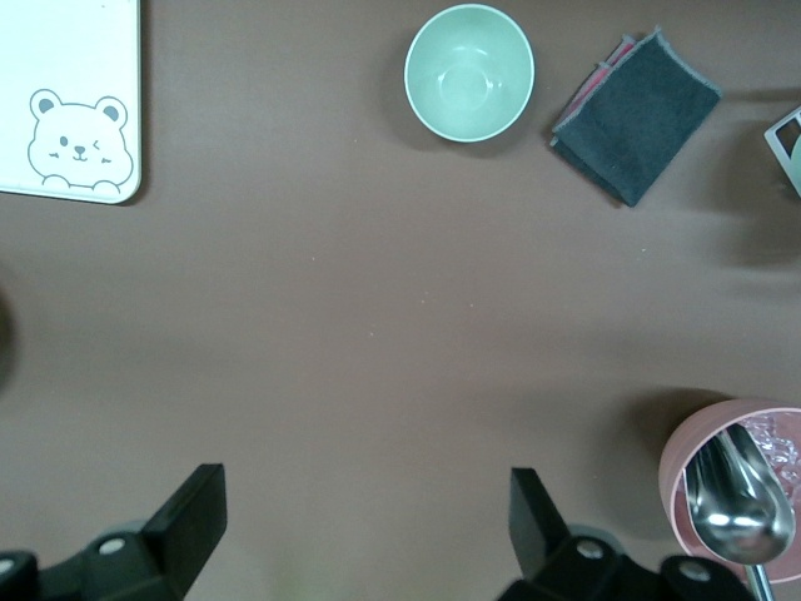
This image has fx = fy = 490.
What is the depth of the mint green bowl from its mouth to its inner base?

3.6 centimeters.

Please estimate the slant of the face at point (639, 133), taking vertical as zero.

86 deg.

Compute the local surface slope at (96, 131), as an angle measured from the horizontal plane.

1 deg.

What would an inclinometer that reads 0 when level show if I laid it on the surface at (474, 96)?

6 deg.

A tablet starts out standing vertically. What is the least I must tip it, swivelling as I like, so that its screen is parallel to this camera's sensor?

78 deg.

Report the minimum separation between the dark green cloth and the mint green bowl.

4.2 centimeters.

